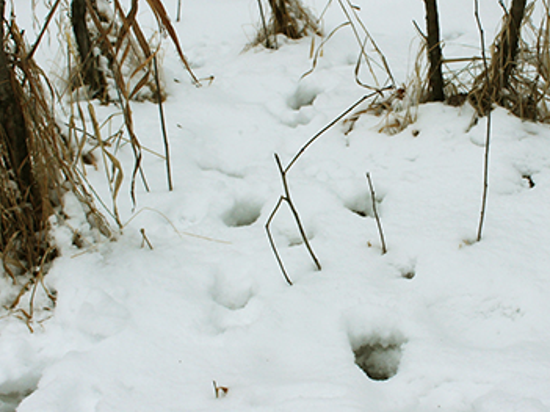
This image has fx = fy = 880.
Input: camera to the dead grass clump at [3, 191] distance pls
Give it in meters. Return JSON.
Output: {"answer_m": 2.20}
